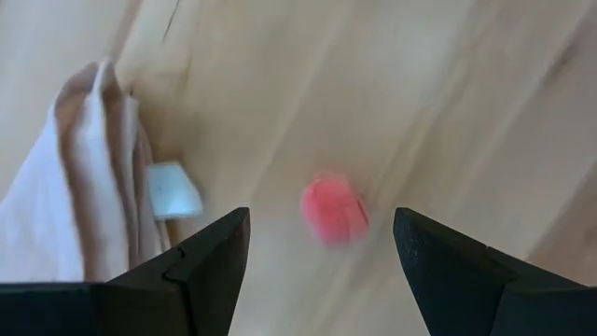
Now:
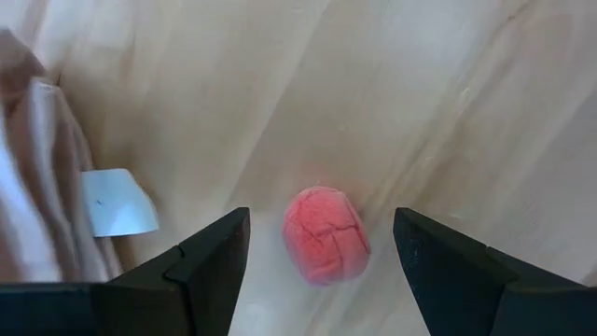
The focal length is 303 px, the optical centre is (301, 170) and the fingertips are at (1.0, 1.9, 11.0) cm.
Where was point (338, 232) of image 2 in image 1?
[344, 209]
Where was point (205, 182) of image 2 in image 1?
[240, 172]
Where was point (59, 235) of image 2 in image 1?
[130, 220]
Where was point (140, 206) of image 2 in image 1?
[188, 192]
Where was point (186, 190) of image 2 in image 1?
[225, 178]
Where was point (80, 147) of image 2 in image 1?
[145, 147]
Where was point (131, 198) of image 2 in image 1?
[182, 186]
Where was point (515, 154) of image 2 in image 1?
[475, 150]
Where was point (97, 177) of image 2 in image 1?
[157, 169]
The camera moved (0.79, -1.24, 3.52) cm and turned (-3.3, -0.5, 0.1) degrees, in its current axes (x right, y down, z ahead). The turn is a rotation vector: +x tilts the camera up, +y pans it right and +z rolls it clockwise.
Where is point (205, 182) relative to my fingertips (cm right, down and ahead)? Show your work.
Match in image 1: (240, 172)
Lens distortion: small
Corrected for the turn = (240, 172) rotated by (3.3, 0.5, -0.1) degrees = (243, 155)
Parallax in x = 243 - 205 = 38 px
Pixels from centre = 243 - 301 = -58 px
Depth = (focal length × move right - pixels from centre × move ahead) / parallax = (303 × 0.79 - (-58) × 3.52) / 38 = (239.37 - (-204.16)) / 38 = 443.53 / 38 = 11.7 cm
Right of the camera = (x - centre x) × depth / focal length = (205 - 301) × 11.7 / 303 = -3.7 cm
Down from the camera = (y - centre y) × depth / focal length = (182 - 170) × 11.7 / 303 = 0.5 cm
Offset = (right, down, depth) - fingertips = (-3.7, 0.5, 11.7) - (1.0, 1.9, 11.0) = (-4.7, -1.4, 0.7) cm
Between the fingers? maybe
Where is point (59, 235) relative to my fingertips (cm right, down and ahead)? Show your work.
Match in image 1: (130, 220)
Lens distortion: small
Corrected for the turn = (130, 220) rotated by (3.3, 0.5, -0.1) degrees = (135, 202)
Parallax in x = 135 - 59 = 76 px
Pixels from centre = 135 - 301 = -166 px
Depth = (focal length × move right - pixels from centre × move ahead) / parallax = (303 × 0.79 - (-166) × 3.52) / 76 = (239.37 - (-584.32)) / 76 = 823.69 / 76 = 10.8 cm
Right of the camera = (x - centre x) × depth / focal length = (59 - 301) × 10.8 / 303 = -8.6 cm
Down from the camera = (y - centre y) × depth / focal length = (235 - 170) × 10.8 / 303 = 2.3 cm
Offset = (right, down, depth) - fingertips = (-8.6, 2.3, 10.8) - (1.0, 1.9, 11.0) = (-9.6, 0.4, -0.2) cm
Between the fingers? no
